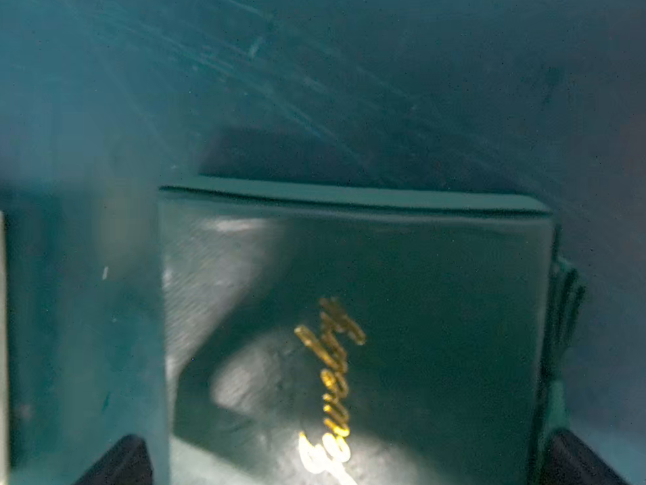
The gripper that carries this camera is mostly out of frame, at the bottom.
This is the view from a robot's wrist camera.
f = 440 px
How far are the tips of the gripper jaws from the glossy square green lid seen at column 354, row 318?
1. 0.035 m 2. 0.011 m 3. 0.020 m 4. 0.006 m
1
